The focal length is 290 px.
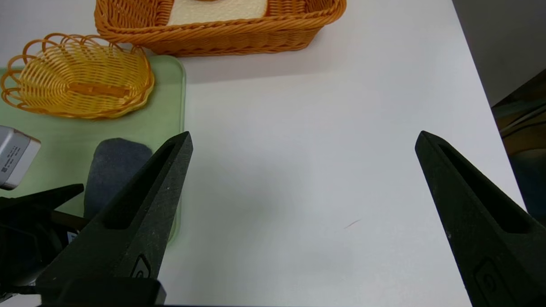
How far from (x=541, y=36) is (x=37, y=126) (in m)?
0.97

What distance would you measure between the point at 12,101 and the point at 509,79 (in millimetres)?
1039

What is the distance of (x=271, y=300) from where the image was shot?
1.011ft

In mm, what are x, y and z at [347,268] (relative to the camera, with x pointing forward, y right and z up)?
(315, 82, -126)

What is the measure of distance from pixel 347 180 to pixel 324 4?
227 mm

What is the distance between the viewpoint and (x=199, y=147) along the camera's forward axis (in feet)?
1.22

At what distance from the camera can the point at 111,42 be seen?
34.3cm

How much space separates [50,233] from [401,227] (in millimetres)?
353

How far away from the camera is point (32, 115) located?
39.7 centimetres

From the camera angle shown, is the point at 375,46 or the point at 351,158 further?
the point at 375,46

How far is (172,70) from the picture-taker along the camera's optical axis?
0.41 m

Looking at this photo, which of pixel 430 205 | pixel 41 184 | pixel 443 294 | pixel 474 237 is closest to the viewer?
pixel 474 237

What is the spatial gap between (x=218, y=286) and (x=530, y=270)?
0.30 m

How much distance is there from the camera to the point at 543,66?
2.216 ft

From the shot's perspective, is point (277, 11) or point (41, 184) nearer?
point (41, 184)

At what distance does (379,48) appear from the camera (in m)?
0.42

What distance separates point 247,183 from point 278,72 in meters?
0.16

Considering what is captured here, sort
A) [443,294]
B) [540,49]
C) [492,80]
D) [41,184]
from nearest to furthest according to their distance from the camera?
[443,294]
[41,184]
[540,49]
[492,80]

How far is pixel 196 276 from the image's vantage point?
1.050ft

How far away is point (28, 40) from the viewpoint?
0.44 m

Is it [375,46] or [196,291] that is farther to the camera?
[375,46]

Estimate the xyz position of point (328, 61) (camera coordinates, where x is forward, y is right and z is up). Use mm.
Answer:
(412, 79, 131)

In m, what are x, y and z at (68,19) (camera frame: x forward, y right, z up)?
(0.455, -0.318, 0.209)
